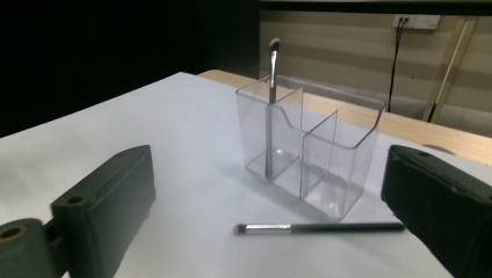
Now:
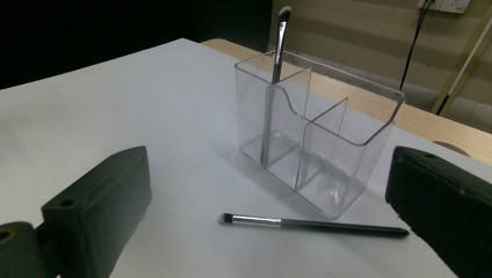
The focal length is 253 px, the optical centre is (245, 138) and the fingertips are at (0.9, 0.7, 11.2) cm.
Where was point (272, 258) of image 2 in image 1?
[286, 260]
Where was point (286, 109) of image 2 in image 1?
[284, 125]
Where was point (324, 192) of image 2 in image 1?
[326, 198]
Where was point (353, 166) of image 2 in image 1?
[348, 169]
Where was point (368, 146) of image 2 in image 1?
[359, 148]
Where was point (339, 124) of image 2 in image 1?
[332, 133]
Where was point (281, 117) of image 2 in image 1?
[281, 133]
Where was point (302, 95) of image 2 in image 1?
[297, 112]
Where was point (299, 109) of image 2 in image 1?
[296, 123]
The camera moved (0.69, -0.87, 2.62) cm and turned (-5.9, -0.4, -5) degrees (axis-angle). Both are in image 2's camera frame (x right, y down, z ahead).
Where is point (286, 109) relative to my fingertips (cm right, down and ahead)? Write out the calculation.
Match in image 1: (284, 125)
Lens distortion: small
Corrected for the turn = (284, 125) rotated by (5.9, 0.4, 5) degrees = (288, 102)
Shift in y = 102 − 109 = -7 px, too small to triangulate
Estimated depth ≈ 19.5 cm
Right of the camera = (x − centre x) × depth ÷ focal length = (286 − 245) × 19.5 ÷ 253 = 3.2 cm
Down from the camera = (y − centre y) × depth ÷ focal length = (109 − 138) × 19.5 ÷ 253 = -2.2 cm
From the fingertips = (right, down, depth) − fingertips = (3.2, -2.2, 19.5) − (0.9, 0.7, 11.2) = (2.3, -2.9, 8.3) cm
Between the fingers? no
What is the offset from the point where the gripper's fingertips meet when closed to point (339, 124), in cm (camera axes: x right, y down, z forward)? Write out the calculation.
Match in image 1: (332, 133)
Lens distortion: small
Corrected for the turn = (332, 133) rotated by (5.9, 0.4, 5) degrees = (336, 115)
Shift in y = 115 − 124 = -9 px, too small to triangulate
Estimated depth ≈ 22.5 cm
Right of the camera = (x − centre x) × depth ÷ focal length = (339 − 245) × 22.5 ÷ 253 = 8.4 cm
Down from the camera = (y − centre y) × depth ÷ focal length = (124 − 138) × 22.5 ÷ 253 = -1.2 cm
From the fingertips = (right, down, depth) − fingertips = (8.4, -1.2, 22.5) − (0.9, 0.7, 11.2) = (7.5, -1.9, 11.3) cm
Between the fingers? no
